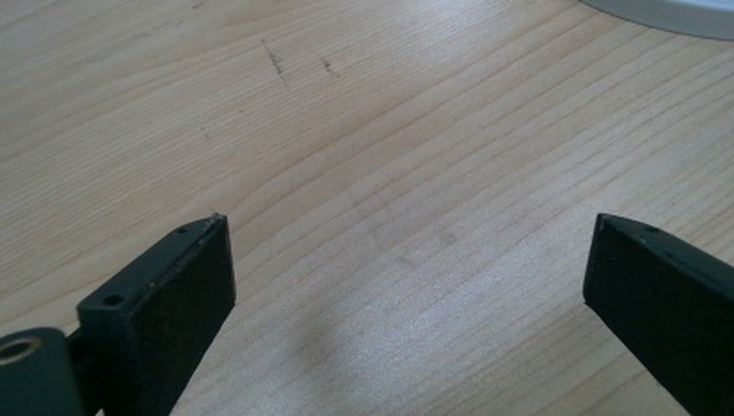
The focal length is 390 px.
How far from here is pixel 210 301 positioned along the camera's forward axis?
86mm

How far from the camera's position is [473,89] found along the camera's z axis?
0.163 meters

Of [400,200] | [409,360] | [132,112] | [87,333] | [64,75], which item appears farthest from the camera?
[64,75]

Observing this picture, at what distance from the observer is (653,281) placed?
65mm

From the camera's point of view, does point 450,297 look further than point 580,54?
No

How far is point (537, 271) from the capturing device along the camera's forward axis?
126 mm

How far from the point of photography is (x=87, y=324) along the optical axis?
61mm

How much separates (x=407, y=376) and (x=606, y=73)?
5.58 inches

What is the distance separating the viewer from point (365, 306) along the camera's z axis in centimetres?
13.0

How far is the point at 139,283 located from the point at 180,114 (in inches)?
5.46

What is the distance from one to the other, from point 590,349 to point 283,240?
10.7cm

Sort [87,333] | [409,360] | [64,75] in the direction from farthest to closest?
[64,75]
[409,360]
[87,333]

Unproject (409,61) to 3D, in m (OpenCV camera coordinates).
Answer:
(0.019, -0.067, 0.176)

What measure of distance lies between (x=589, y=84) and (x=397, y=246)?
0.103 meters

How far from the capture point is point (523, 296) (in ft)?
0.406

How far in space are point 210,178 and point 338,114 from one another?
0.201 feet

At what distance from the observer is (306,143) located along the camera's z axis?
16.4cm

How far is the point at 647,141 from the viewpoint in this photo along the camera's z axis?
0.461 ft

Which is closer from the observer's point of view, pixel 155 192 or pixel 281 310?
pixel 281 310

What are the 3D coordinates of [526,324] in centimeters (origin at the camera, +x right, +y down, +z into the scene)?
(5.0, 3.6, 12.0)

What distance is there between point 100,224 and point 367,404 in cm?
13.2

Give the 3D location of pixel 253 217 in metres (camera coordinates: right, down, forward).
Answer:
(-0.045, 0.004, 0.152)

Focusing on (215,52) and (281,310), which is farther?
(215,52)
